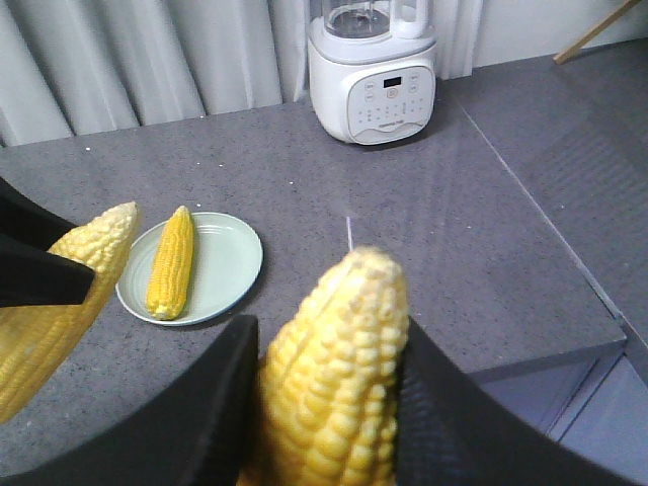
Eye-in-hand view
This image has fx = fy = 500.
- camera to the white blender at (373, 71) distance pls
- 0.768 m
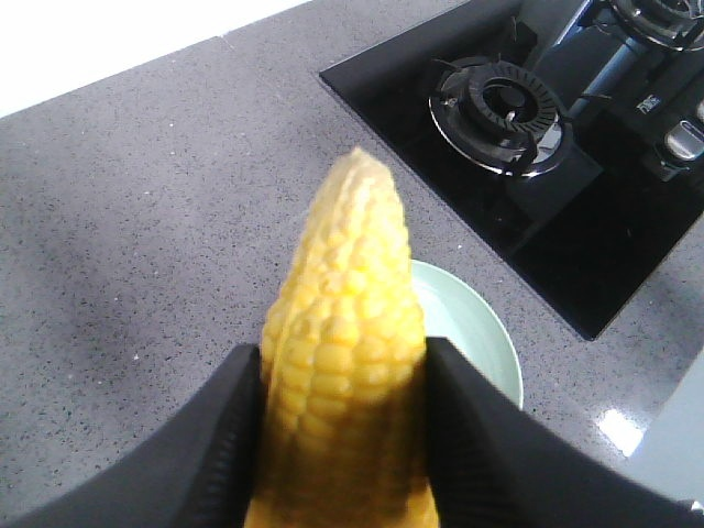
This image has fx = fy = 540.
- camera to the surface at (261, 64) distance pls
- 0.606 m
